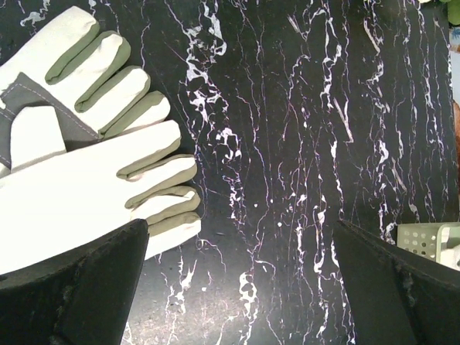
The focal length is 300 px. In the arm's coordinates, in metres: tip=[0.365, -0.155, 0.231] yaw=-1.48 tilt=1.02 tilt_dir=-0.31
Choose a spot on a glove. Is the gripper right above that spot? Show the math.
Glove: pixel (64, 69)
Going straight down, the gripper lands at: (141, 211)
Gap right in the picture ~ -0.075 m
Gap up in the picture ~ 0.139 m
Picture right, in the arm's axes = (cos(yaw), sin(yaw)) = (cos(-1.48), sin(-1.48)) = (0.091, -0.996)
Picture up, in the arm's axes = (-sin(yaw), cos(yaw)) = (0.996, 0.091)
Move = gap right * picture right + gap up * picture up = -0.075 * (0.091, -0.996) + 0.139 * (0.996, 0.091) = (0.132, 0.087) m
Goal = tip + move = (0.365, -0.155) + (0.132, 0.087) = (0.497, -0.068) m
Length of the move = sqrt(0.132**2 + 0.087**2) = 0.158 m
Lined up (within 0.02 m)? 0.158 >= 0.02, so no
